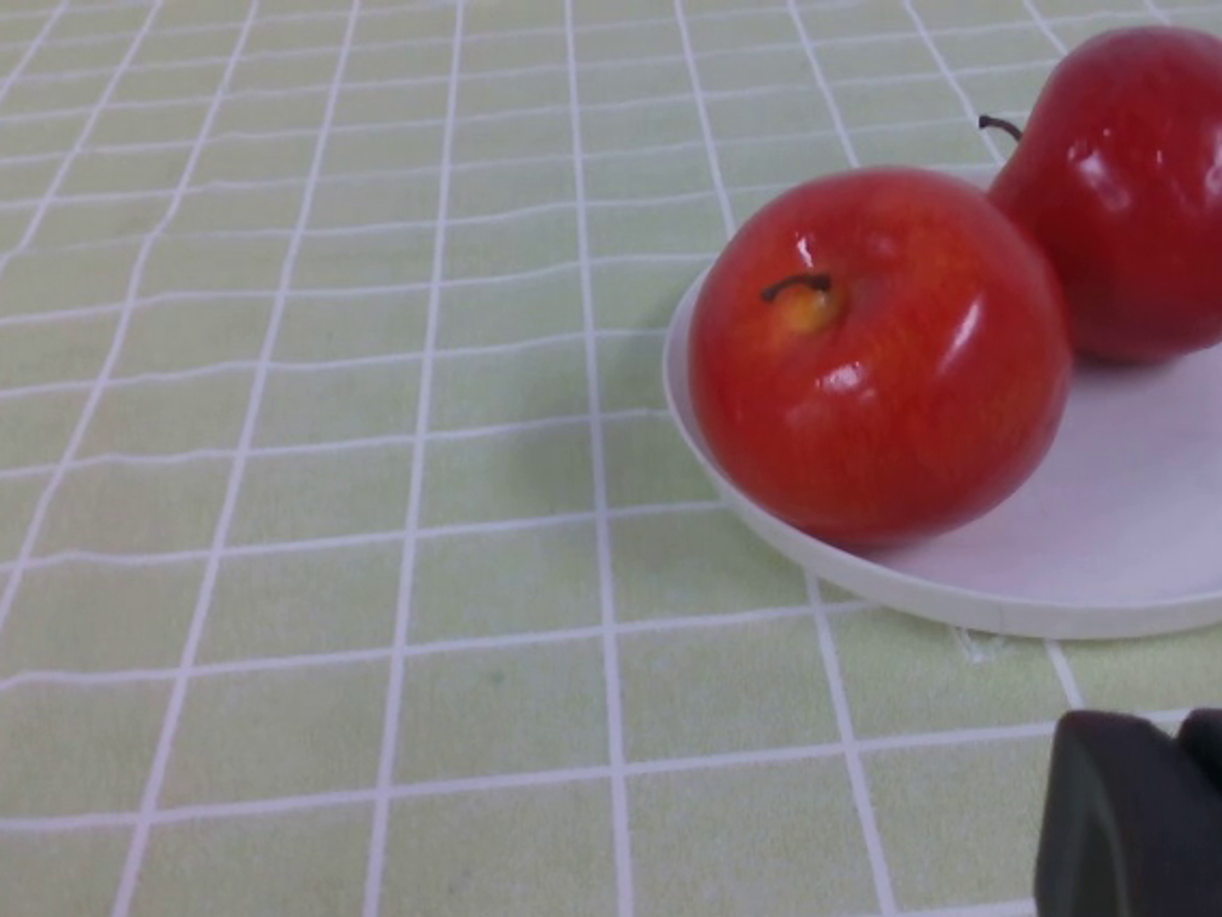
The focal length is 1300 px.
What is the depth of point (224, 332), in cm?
40.9
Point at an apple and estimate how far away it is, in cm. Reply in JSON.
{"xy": [881, 354], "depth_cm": 26.3}
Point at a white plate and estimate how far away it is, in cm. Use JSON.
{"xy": [1186, 500], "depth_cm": 31.6}
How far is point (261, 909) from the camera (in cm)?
25.4
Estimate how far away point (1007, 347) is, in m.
0.263
